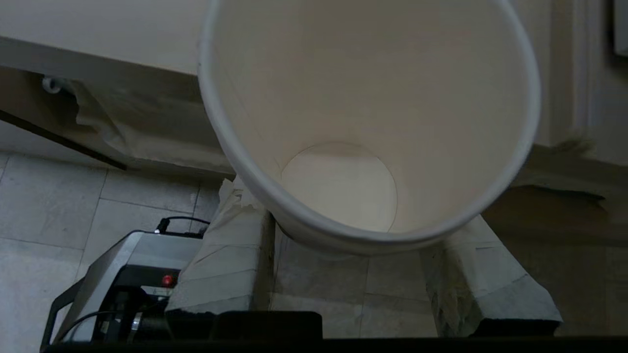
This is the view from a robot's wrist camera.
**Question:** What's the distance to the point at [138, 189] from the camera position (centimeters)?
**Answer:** 113.0 centimeters

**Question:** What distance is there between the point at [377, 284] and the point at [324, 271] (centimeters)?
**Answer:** 21.0 centimeters

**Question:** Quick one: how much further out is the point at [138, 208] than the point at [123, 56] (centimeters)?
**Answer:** 83.5 centimeters

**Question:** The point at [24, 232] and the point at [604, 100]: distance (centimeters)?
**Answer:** 152.6 centimeters

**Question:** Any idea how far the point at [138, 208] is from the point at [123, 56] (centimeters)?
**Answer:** 97.7 centimeters

